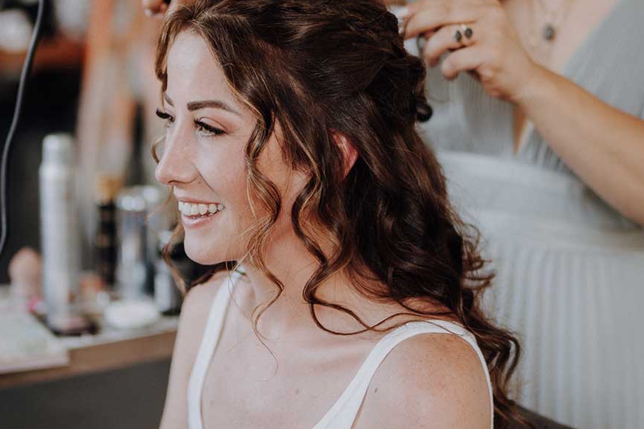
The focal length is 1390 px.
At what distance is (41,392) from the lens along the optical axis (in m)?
3.72

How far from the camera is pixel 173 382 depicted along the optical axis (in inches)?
60.9

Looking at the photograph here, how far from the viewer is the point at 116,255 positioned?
6.83 ft

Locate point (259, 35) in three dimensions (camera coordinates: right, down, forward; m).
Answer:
(-0.06, -0.17, 1.32)

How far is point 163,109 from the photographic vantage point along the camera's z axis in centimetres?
138

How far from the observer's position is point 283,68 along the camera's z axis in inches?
51.7

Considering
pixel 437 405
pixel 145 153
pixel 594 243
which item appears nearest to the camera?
pixel 437 405

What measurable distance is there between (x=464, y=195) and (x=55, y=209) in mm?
578

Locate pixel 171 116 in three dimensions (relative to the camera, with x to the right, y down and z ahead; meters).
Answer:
(-0.15, -0.10, 1.37)

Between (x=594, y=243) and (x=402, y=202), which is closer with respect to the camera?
(x=402, y=202)

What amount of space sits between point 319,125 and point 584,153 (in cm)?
32

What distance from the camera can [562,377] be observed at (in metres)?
1.73

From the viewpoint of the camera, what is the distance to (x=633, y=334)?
67.7 inches

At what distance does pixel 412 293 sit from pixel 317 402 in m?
0.14

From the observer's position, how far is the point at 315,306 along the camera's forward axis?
1.38m

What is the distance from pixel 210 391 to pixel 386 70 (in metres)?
0.38

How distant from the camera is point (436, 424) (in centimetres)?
125

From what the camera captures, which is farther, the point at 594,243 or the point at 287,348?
the point at 594,243

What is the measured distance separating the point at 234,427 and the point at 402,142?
13.0 inches

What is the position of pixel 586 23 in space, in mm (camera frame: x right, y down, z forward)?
(318, -230, 1678)

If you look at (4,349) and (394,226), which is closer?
(394,226)

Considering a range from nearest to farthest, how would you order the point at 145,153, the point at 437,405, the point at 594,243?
the point at 437,405 → the point at 594,243 → the point at 145,153

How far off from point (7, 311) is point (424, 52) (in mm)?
812
